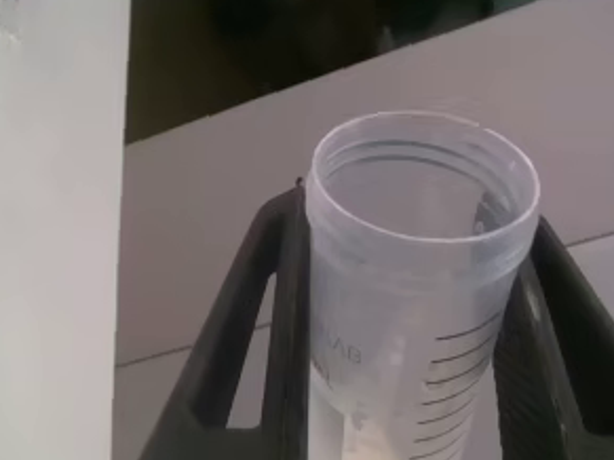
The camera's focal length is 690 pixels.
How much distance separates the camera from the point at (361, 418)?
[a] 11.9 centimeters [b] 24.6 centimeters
[a] 11.9 centimeters
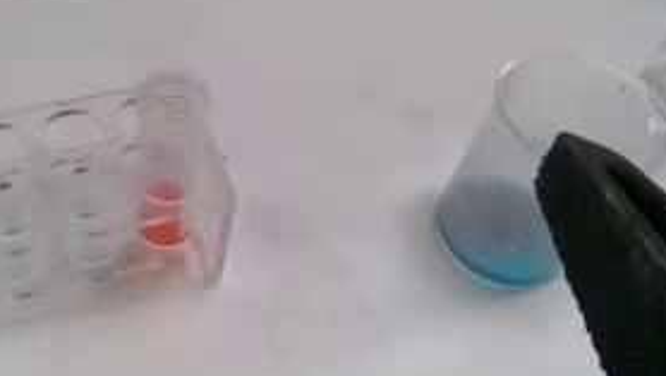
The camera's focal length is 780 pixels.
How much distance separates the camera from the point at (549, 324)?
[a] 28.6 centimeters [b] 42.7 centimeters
[b] 42.7 centimeters
